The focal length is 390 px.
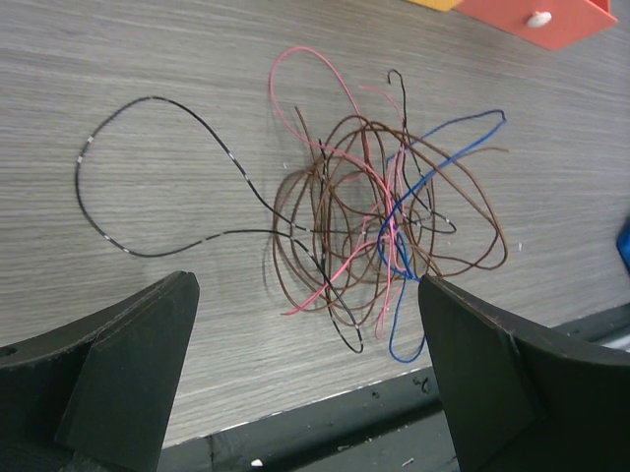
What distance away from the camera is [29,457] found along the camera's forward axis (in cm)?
6.6

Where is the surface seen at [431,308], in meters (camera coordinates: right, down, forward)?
(0.040, 0.024, 0.135)

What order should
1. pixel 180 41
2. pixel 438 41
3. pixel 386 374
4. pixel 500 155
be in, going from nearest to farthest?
pixel 180 41, pixel 386 374, pixel 438 41, pixel 500 155

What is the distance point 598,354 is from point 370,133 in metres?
0.271

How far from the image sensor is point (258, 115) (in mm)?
270

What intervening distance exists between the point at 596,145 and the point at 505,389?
0.561 m

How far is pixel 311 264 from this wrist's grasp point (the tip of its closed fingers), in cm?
13.6

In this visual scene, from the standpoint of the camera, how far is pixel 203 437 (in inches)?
9.83

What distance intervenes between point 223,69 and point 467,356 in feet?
0.776

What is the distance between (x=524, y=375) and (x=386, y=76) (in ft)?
0.999

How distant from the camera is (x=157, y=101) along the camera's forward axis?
23.7 centimetres

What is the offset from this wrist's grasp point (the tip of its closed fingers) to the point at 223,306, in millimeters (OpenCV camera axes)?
(-57, 26, 103)

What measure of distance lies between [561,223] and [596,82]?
0.221m

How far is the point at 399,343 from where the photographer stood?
0.324 meters

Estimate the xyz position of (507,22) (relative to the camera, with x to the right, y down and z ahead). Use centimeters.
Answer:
(20.1, -22.7, 40.1)

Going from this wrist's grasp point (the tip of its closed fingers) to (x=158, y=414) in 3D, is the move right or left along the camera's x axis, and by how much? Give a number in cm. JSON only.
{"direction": "left", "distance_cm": 4.3}

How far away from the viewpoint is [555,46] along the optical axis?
1.483 ft

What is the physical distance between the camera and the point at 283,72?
281mm

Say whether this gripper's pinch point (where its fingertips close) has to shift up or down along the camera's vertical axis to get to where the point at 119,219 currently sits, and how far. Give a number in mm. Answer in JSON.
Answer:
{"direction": "up", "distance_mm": 29}

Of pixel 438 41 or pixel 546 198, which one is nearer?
pixel 438 41

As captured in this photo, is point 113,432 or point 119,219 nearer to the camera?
point 113,432

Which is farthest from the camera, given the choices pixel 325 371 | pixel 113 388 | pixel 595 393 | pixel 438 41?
pixel 438 41

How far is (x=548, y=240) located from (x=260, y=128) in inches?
14.19

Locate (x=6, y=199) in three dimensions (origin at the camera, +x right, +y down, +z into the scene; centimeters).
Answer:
(-16.0, -2.0, 19.8)

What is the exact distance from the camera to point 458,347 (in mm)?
110

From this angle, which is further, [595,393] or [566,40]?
[566,40]

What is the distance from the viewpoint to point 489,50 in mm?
405
